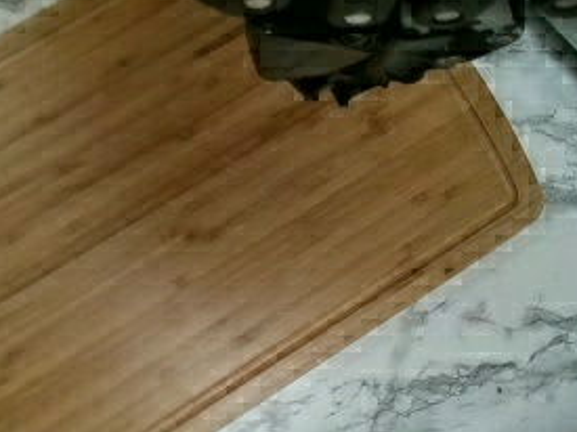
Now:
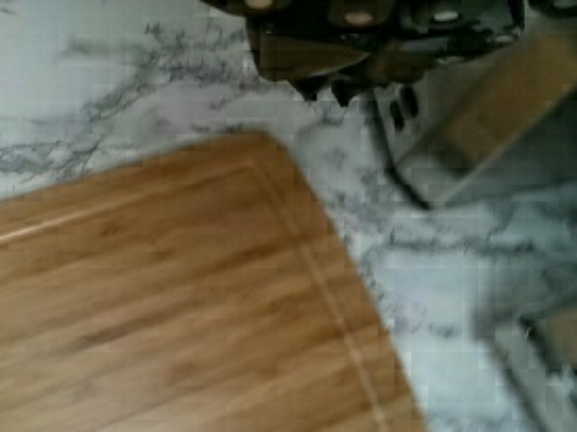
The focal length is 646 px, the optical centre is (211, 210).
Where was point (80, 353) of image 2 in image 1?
[201, 59]
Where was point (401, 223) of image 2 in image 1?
out of view
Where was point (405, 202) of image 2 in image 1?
out of view
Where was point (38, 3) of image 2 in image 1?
out of view
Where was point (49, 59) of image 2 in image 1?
out of view
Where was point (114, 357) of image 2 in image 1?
[225, 57]
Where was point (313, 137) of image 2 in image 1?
out of view
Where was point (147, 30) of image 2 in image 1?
out of view
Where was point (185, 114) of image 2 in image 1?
out of view
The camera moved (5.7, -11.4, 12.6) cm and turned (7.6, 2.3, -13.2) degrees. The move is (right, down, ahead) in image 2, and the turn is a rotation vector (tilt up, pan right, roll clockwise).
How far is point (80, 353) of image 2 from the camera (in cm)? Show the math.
In image 1: (201, 59)
Lens distortion: small
Without the rotation = (201, 59) rotated by (-7.6, -2.3, 13.2) degrees = (200, 145)
Shift in y = 145 − 353 = -208 px
Pixels from centre = 145 − 210 = -65 px
Depth = (focal length × move down − pixels from centre × move ahead) / shift = (646 × (-11.4) − (-65) × 12.6) / (-208) = (-7364.4 − (-819)) / (-208) = -6545.4 / (-208) = 31.5 cm
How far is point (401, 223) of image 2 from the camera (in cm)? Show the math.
In image 1: out of view, so can't triangulate
Estimated depth ≈ 37.6 cm
